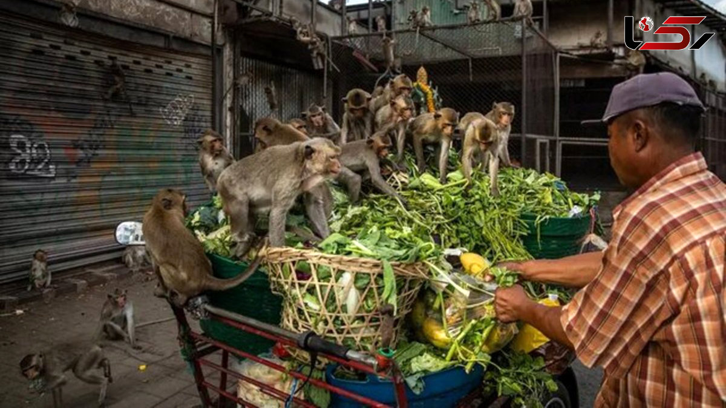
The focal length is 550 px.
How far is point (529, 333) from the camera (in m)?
2.699
